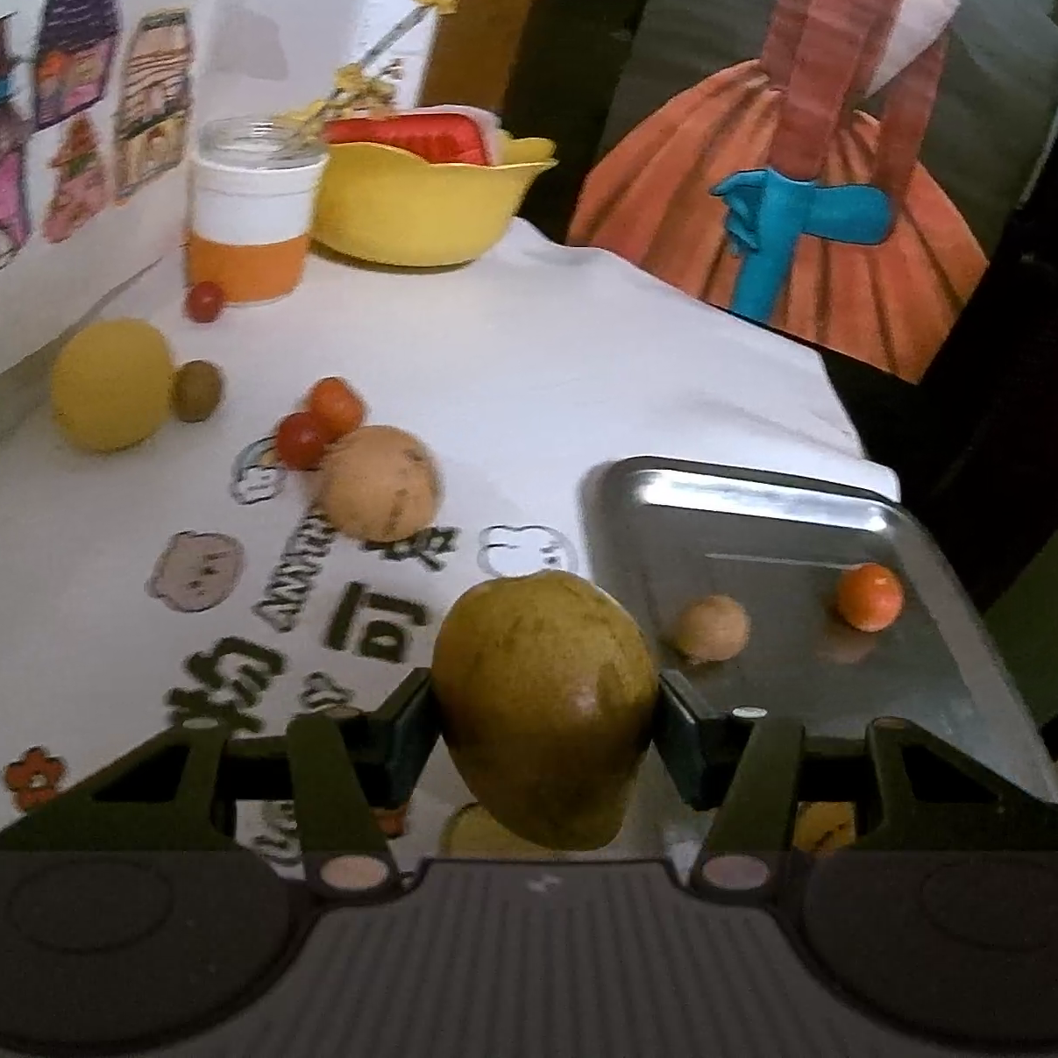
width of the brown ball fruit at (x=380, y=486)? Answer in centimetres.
Around 4.6 cm, I'd say.

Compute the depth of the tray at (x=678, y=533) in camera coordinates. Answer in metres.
About 0.308 m.

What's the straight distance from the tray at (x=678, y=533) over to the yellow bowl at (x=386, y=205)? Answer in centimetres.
Around 28.5 cm, point to point.

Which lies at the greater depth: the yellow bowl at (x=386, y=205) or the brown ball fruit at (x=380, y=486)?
The yellow bowl, I'd say.

